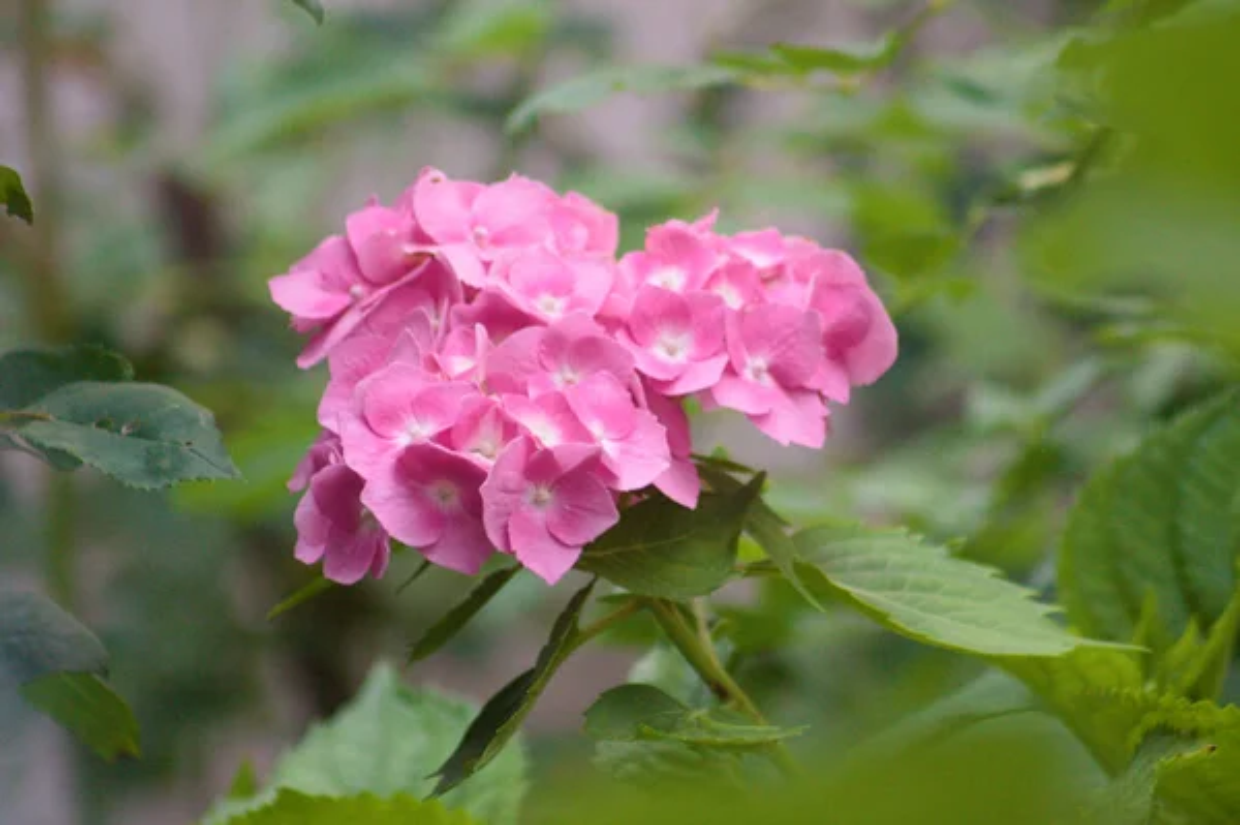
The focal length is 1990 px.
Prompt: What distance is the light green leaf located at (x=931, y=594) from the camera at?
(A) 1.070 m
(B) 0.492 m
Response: (B) 0.492 m

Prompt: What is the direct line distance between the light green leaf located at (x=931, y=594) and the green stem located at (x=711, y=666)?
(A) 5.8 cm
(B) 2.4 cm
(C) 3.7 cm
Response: (A) 5.8 cm

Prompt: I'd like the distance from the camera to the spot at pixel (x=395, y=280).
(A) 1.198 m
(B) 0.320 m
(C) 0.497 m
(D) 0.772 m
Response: (C) 0.497 m

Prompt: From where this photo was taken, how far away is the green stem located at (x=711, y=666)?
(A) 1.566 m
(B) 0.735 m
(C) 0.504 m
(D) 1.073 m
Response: (C) 0.504 m

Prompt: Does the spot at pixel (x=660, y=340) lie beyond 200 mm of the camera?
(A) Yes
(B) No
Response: (A) Yes

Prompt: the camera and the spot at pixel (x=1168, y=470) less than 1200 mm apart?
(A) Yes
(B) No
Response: (A) Yes

